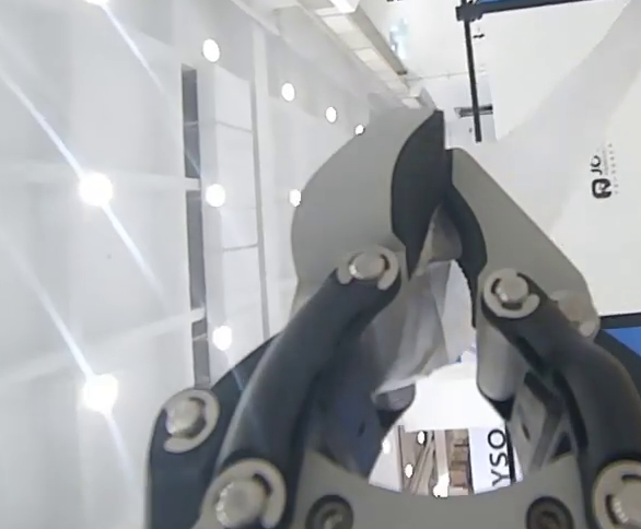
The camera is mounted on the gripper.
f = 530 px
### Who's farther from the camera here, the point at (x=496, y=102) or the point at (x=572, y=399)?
The point at (x=496, y=102), it's more distant.

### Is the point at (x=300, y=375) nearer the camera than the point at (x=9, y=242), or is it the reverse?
The point at (x=300, y=375), by the look of it.

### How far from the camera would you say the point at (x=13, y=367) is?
I'd say 4.71 metres.

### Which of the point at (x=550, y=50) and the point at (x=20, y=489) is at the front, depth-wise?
Should be the point at (x=550, y=50).

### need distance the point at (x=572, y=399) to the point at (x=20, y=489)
I'd say 5.51 metres.

